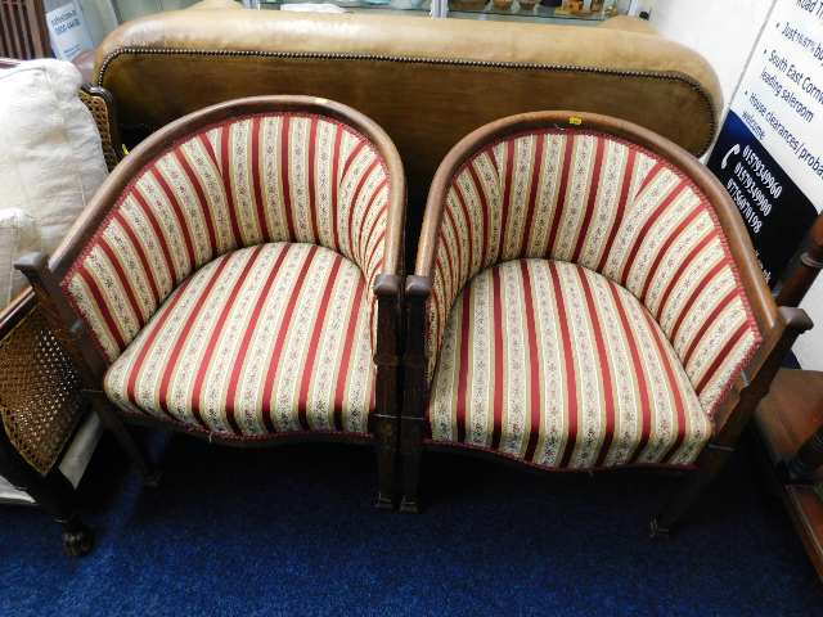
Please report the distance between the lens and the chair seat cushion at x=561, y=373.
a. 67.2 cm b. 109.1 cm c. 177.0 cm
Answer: b
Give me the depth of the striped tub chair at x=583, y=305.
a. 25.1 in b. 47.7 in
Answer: b
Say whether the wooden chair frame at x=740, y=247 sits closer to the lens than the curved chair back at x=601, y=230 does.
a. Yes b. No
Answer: a
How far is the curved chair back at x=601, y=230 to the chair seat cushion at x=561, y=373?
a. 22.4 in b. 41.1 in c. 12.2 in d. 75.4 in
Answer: c
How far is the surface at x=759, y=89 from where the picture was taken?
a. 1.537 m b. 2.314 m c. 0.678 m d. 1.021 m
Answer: a
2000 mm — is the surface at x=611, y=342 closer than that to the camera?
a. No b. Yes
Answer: b
